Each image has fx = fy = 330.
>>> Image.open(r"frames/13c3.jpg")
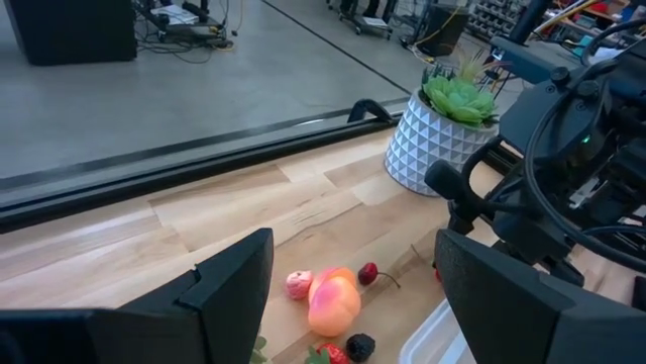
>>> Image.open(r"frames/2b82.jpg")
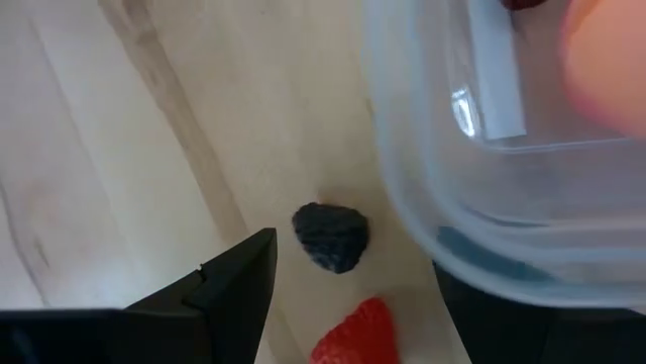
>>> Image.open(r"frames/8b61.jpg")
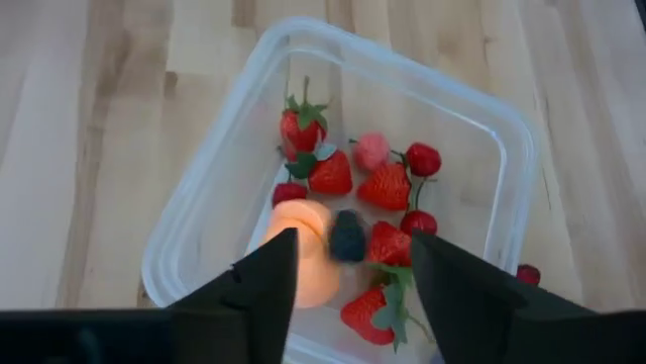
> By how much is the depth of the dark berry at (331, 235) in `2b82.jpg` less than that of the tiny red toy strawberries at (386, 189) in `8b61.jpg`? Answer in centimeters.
10.8
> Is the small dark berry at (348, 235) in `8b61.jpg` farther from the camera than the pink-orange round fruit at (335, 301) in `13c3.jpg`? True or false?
False
